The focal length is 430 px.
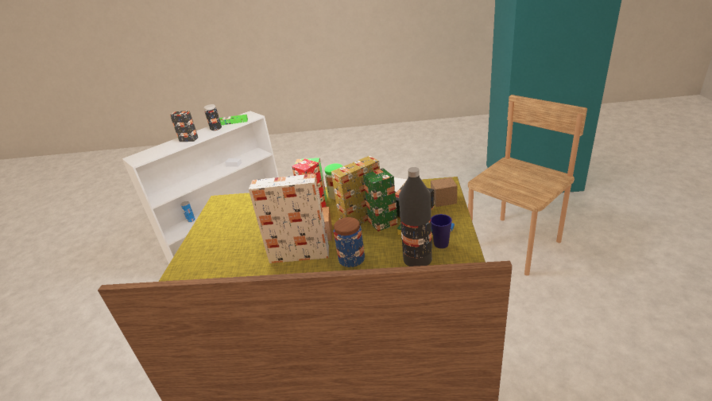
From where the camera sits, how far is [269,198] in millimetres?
1256

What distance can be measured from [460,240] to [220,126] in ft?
5.95

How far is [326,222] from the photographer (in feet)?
4.63

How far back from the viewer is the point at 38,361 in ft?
7.49

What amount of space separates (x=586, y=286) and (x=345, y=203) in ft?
5.25

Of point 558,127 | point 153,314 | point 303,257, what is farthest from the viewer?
point 558,127

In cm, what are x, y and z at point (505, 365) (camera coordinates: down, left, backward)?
(74.7, -67.8, -195.1)

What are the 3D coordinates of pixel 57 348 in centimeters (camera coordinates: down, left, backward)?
(80.6, 162.3, -234.3)

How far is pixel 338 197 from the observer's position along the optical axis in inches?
56.85

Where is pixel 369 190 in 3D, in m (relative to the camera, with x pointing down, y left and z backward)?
(-0.033, -0.043, -1.417)

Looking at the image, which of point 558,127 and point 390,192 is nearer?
point 390,192

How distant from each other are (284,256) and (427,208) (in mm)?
488

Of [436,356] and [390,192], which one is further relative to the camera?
[390,192]

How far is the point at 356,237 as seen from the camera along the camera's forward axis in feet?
4.16

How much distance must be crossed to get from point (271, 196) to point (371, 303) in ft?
1.39

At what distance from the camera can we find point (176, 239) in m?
2.63

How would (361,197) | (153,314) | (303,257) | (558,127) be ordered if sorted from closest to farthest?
(153,314) → (303,257) → (361,197) → (558,127)

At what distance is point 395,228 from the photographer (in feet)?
4.82

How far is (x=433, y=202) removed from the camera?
1538mm

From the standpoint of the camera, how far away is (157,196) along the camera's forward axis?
2.55 m

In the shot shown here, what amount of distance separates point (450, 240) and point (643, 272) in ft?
5.25

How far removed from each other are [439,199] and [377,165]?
0.27 meters

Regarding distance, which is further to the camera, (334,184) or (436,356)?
(334,184)
